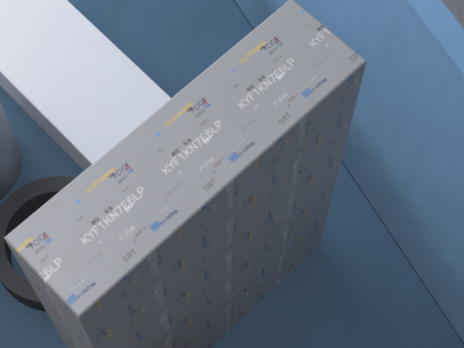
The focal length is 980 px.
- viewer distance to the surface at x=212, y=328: 677mm
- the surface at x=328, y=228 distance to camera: 762mm
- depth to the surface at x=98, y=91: 766mm
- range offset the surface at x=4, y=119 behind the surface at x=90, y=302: 273mm
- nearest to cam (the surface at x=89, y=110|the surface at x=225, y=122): the surface at x=225, y=122
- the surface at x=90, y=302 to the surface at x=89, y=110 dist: 330mm
